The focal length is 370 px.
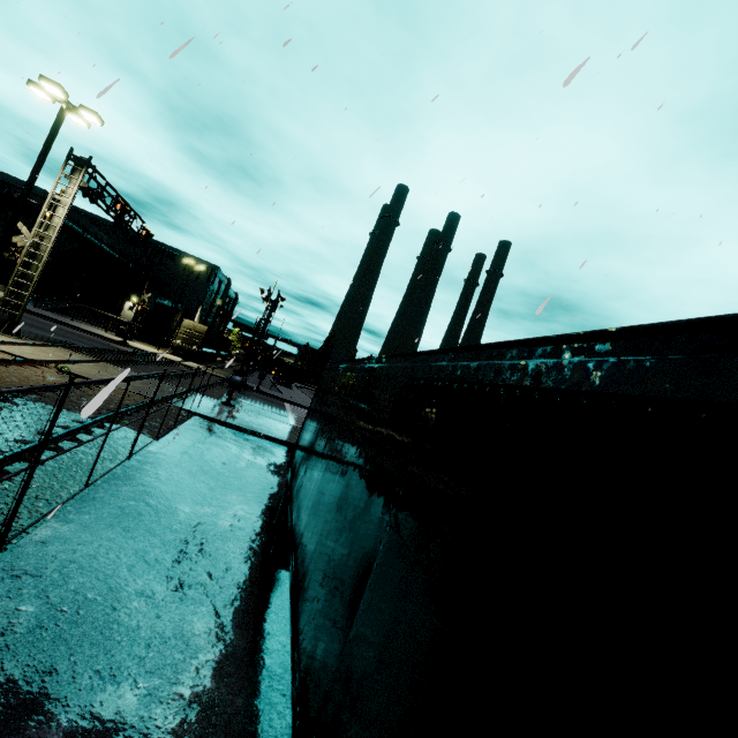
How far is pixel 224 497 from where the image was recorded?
908 cm

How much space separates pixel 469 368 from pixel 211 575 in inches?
234

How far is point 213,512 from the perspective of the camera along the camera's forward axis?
8086mm

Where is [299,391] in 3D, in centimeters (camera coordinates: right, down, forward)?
(-1134, 365, 5997)

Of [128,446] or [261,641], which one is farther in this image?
[128,446]

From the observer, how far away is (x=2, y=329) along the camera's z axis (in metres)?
16.4

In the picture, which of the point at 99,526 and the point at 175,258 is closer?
the point at 99,526

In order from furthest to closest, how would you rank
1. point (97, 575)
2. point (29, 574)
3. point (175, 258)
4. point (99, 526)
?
1. point (175, 258)
2. point (99, 526)
3. point (97, 575)
4. point (29, 574)

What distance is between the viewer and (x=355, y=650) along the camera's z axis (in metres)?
2.14

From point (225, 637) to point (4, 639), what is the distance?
7.44 feet

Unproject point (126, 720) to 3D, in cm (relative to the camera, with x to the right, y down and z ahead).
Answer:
(-223, 322, 339)

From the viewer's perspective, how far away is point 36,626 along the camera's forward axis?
11.9 ft

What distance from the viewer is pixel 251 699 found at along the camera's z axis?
405 cm

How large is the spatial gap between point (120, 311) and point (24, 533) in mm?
53503

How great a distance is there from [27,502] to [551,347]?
23.4 ft

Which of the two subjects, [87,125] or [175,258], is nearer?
[87,125]

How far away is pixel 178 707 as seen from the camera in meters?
3.67

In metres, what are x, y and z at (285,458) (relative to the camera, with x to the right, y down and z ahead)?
(-3.44, 3.67, 15.17)

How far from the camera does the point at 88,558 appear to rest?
15.7ft

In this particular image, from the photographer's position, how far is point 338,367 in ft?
23.6

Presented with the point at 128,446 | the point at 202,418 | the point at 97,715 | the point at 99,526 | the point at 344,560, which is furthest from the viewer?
the point at 202,418

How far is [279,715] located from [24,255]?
2100 cm

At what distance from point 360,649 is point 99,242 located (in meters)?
56.8
